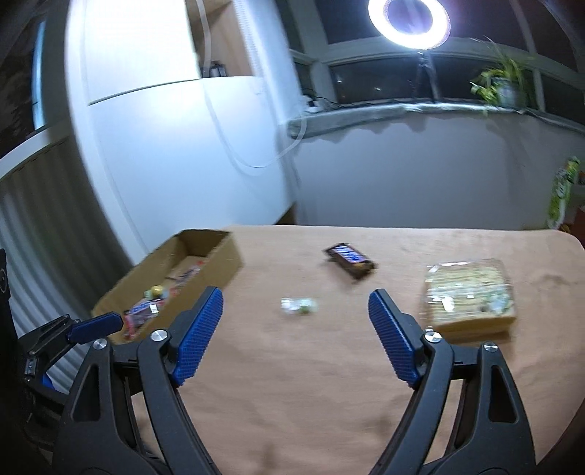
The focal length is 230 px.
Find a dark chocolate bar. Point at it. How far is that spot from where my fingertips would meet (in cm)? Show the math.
Where the fingertips would meet: pixel (295, 294), depth ≈ 12.9 cm
Dark chocolate bar: pixel (350, 260), depth ≈ 30.2 cm
Forward = object depth - fingertip depth = 30.2 - 12.9 = 17.3 cm
Right of the fingertips ≈ 7.7 cm
Down from the fingertips ≈ 0.3 cm
Distance = √(forward² + right² + down²) = √(17.3² + 7.7² + 0.3²) = 18.9 cm
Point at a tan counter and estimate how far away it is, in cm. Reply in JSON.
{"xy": [329, 402], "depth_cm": 16.1}
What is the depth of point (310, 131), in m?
0.751
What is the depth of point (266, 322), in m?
0.267
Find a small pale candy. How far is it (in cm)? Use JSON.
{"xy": [299, 305], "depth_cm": 28.1}
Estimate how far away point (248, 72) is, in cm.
68.0
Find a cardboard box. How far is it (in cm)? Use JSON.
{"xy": [219, 265], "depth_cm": 33.3}
